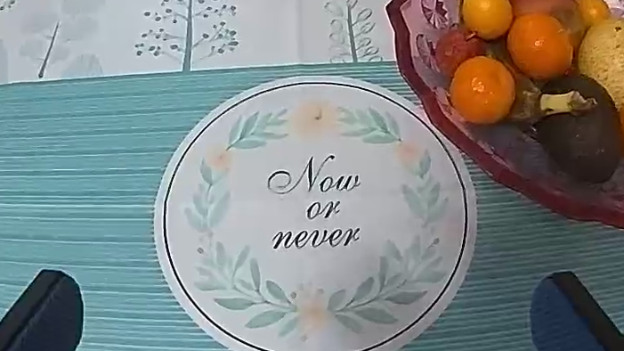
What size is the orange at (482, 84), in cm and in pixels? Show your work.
Physical size ~ 4.0 cm
Edges: (482, 56), (482, 123)
Size in the image = 123 - 56 = 67 px
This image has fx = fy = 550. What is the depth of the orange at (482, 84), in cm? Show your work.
Depth = focal length * physical size / size in the image = 550 * 4.0 / 67 = 32.8 cm
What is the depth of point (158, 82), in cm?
40.8
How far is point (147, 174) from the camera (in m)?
0.36
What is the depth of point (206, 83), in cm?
40.5
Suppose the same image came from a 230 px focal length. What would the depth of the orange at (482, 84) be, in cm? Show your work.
Depth = focal length * physical size / size in the image = 230 * 4.0 / 67 = 13.7 cm
